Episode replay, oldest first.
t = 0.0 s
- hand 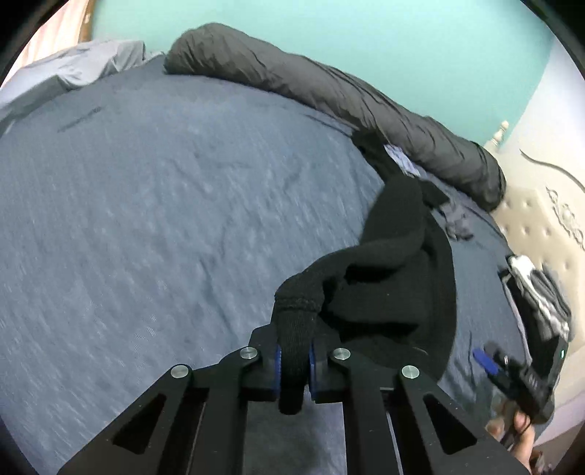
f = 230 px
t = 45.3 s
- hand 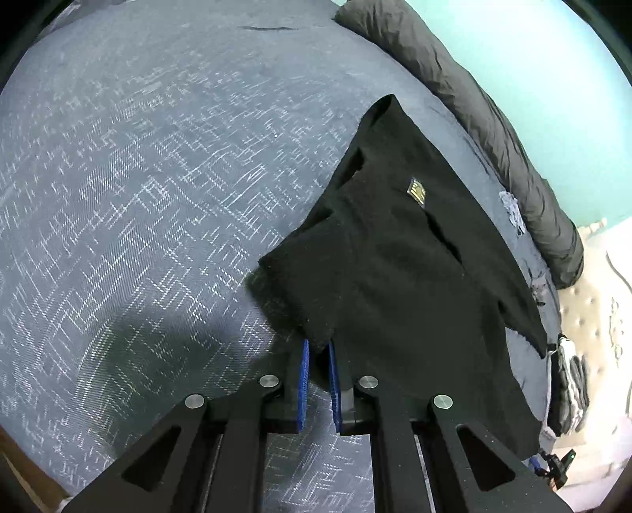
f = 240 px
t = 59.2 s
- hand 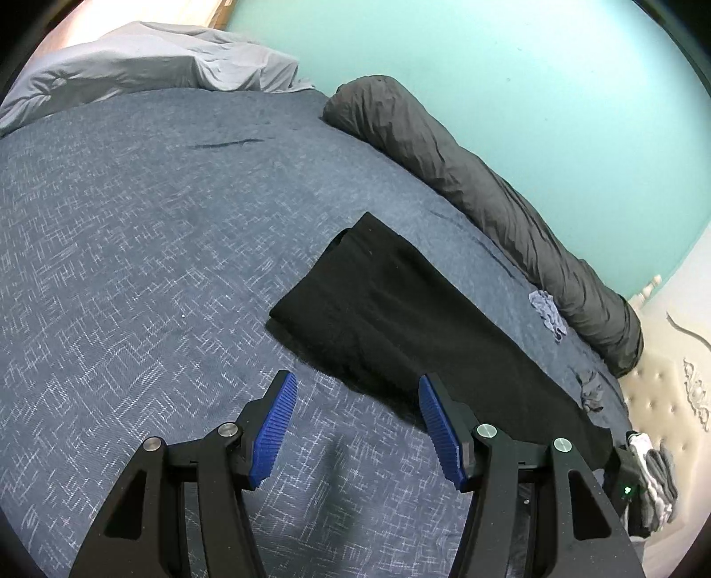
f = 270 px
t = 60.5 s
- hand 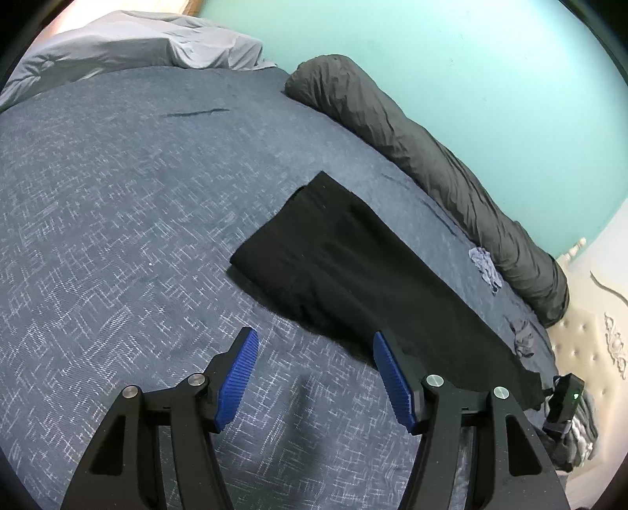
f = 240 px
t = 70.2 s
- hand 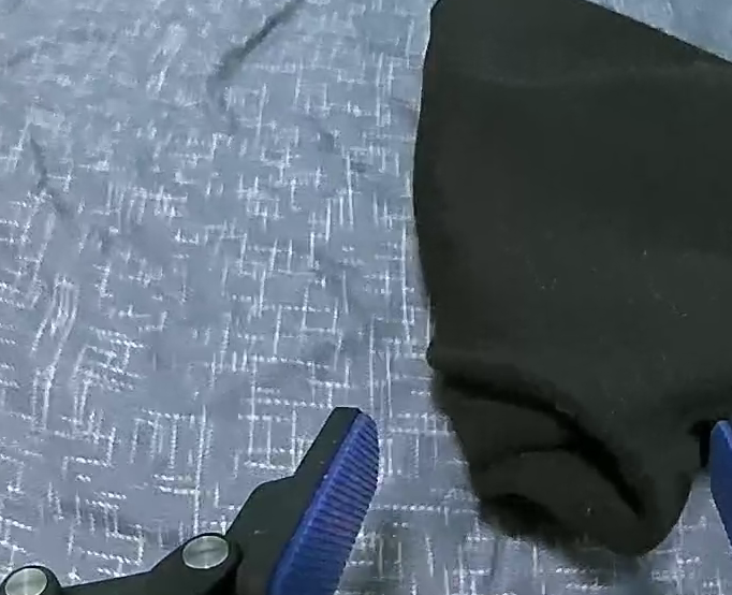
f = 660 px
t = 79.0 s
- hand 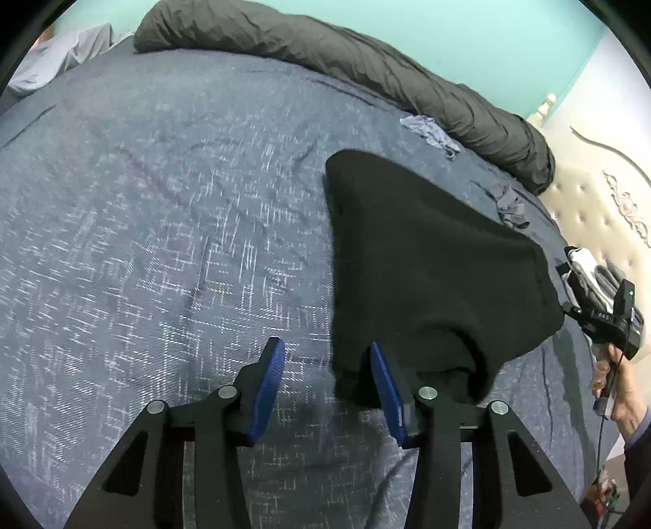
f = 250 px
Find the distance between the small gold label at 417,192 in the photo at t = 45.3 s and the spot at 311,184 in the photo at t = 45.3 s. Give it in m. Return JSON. {"result_m": 0.143}
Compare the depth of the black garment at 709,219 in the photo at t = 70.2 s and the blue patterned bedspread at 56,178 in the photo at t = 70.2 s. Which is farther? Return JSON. {"result": "blue patterned bedspread"}
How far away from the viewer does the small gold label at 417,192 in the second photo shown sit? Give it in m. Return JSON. {"result_m": 0.261}
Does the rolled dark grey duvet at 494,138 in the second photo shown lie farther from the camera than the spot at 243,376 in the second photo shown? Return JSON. {"result": true}
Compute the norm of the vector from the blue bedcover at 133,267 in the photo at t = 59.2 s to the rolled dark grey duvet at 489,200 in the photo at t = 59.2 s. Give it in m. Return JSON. {"result_m": 0.921}
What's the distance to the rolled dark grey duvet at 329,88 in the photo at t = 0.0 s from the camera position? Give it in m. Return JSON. {"result_m": 0.686}
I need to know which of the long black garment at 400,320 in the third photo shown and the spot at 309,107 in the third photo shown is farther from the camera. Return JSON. {"result": "spot at 309,107 in the third photo shown"}
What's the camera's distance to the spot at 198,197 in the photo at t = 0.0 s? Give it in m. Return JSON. {"result_m": 0.260}
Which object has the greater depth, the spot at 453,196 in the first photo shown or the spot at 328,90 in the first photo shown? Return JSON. {"result": "spot at 453,196 in the first photo shown"}
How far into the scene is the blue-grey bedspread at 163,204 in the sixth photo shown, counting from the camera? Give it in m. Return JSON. {"result_m": 0.158}
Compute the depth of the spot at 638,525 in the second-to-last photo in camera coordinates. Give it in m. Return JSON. {"result_m": 0.156}
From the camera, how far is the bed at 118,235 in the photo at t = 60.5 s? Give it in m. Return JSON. {"result_m": 0.153}
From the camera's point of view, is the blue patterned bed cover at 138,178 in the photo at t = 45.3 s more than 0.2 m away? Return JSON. {"result": false}
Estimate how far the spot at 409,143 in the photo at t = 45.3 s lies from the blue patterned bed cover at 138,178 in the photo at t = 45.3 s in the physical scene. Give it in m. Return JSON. {"result_m": 0.308}
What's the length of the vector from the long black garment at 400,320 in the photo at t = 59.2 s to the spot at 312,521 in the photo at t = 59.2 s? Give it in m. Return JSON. {"result_m": 0.197}
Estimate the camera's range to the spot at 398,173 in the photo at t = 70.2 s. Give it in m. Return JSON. {"result_m": 0.255}
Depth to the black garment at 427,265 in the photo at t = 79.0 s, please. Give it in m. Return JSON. {"result_m": 0.181}
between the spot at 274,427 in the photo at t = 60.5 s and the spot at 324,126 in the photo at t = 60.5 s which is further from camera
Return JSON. {"result": "spot at 324,126 in the photo at t = 60.5 s"}
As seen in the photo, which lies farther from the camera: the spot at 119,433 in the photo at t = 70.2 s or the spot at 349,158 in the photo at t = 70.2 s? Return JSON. {"result": "spot at 349,158 in the photo at t = 70.2 s"}
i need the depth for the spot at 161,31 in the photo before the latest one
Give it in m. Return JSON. {"result_m": 0.295}
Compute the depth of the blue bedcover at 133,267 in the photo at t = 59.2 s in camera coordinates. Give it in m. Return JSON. {"result_m": 0.166}
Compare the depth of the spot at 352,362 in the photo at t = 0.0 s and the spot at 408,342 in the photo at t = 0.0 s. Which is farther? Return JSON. {"result": "spot at 408,342 in the photo at t = 0.0 s"}
